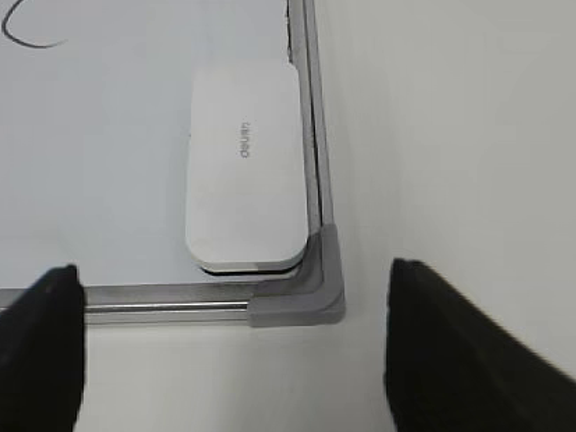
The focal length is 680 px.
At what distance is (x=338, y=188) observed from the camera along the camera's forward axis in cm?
38.7

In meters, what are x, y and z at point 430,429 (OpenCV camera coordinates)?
(0.021, 0.031, 0.105)

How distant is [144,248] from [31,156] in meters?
0.10

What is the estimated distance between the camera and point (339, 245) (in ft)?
1.21

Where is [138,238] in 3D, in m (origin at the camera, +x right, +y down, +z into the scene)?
(-0.081, 0.013, 0.367)

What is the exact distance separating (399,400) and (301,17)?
36.9 centimetres

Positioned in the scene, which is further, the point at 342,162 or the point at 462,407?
the point at 342,162

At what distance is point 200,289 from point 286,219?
0.184 feet

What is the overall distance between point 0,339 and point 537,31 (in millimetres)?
425

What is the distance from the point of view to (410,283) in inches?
4.39

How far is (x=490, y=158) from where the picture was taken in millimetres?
395

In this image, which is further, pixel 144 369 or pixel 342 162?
pixel 342 162

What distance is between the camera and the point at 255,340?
0.34 meters

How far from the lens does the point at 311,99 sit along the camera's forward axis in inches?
16.26

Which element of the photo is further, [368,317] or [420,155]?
[420,155]

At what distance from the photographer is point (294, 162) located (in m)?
0.36

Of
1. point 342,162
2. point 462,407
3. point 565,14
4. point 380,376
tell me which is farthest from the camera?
point 565,14

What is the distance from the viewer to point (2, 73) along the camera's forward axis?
1.414 ft

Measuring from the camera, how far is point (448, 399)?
0.10m

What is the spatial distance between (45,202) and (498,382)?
337 mm

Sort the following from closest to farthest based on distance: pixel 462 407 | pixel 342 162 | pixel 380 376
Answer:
pixel 462 407
pixel 380 376
pixel 342 162

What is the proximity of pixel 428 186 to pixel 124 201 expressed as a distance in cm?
17.0

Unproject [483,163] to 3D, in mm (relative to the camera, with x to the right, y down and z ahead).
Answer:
(109, -30, 393)
